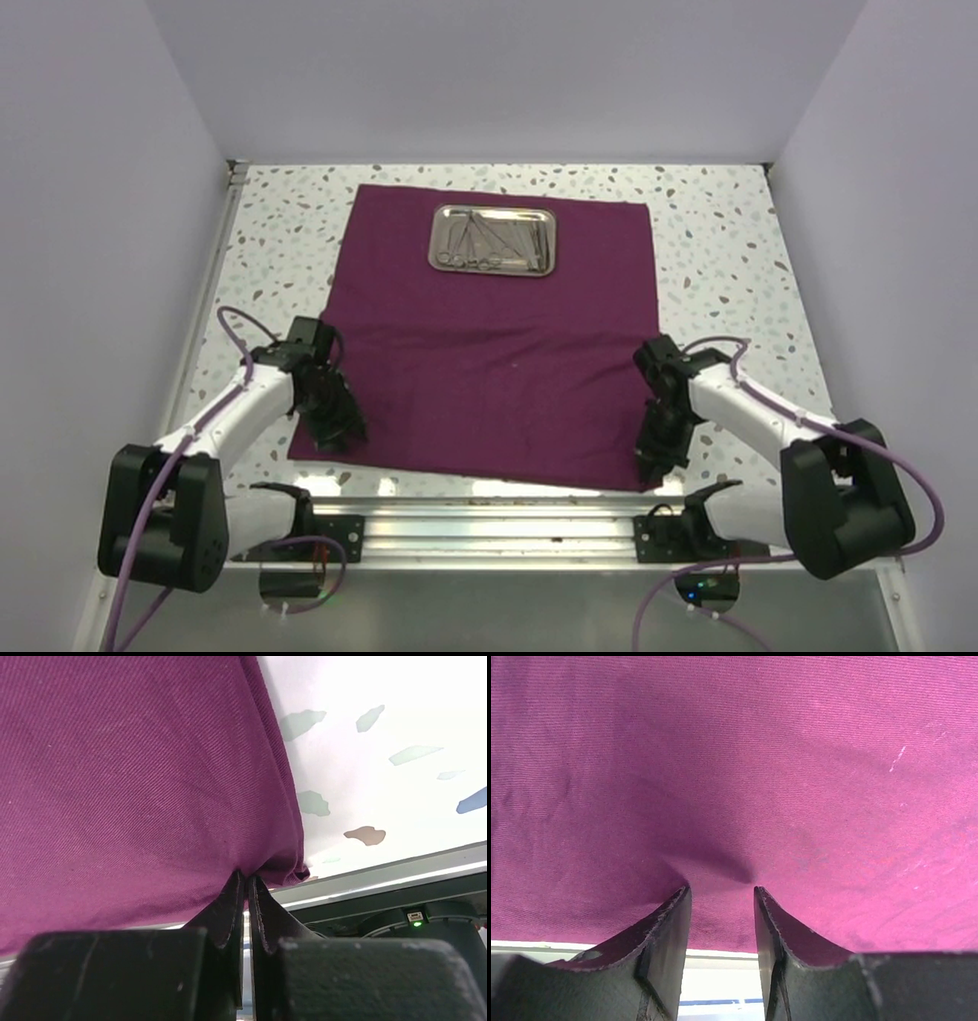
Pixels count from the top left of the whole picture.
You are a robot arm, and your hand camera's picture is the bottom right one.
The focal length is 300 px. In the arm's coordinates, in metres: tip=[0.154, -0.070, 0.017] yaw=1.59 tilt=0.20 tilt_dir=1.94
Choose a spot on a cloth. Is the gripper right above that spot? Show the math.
Cloth: pixel (734, 770)
Spot straight below the gripper: (720, 877)
Error right in the picture ≈ 0.007 m
Error up in the picture ≈ 0.063 m
Picture right, in the arm's axes = (cos(yaw), sin(yaw)) = (cos(1.59), sin(1.59)) = (-0.019, 1.000)
Picture up, in the arm's axes = (-sin(yaw), cos(yaw)) = (-1.000, -0.019)
Move = error right × picture right + error up × picture up = 0.007 × (-0.019, 1.000) + 0.063 × (-1.000, -0.019) = (-0.063, 0.006) m
Goal = tip + move = (0.154, -0.070) + (-0.063, 0.006) = (0.091, -0.064) m
Length of the move = √((-0.063)² + 0.006²) = 0.063 m
Lined up (within 0.02 m)? 0.063 ≥ 0.02, so no
